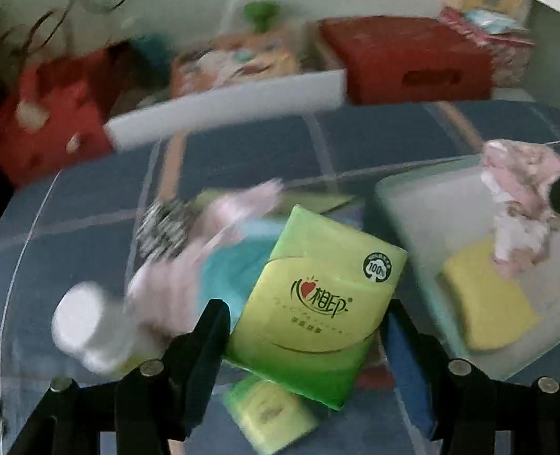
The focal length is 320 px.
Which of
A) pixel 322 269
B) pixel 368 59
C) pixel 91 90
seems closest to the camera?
pixel 322 269

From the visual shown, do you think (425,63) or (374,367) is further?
(425,63)

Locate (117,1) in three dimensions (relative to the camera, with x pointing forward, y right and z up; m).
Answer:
(0.529, -0.382, 0.510)

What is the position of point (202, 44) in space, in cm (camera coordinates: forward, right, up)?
(67.3, -19.5, 44.0)

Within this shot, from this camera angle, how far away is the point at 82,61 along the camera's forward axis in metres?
0.476

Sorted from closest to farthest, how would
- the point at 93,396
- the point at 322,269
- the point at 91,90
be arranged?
the point at 93,396
the point at 322,269
the point at 91,90

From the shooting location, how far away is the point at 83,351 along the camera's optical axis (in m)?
0.198

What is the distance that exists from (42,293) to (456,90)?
31.80 inches

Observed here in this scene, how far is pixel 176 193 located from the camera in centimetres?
40.4

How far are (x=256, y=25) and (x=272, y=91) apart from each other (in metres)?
0.281

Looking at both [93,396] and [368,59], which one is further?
[368,59]

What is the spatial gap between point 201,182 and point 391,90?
400mm

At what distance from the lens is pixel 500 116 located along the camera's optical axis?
17.27 inches

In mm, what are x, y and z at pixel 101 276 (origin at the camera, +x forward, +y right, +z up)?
(338, -214, -58)

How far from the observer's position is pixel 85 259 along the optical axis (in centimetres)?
35.4

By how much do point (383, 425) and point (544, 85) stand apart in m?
1.339

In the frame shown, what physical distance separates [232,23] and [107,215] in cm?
54.3

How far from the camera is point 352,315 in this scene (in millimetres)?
104

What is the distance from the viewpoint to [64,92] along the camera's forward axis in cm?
42.3

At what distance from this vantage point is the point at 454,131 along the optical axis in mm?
424

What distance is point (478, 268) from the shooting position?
0.259 m

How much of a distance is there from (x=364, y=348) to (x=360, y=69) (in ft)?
1.795

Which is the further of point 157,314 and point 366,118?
point 366,118
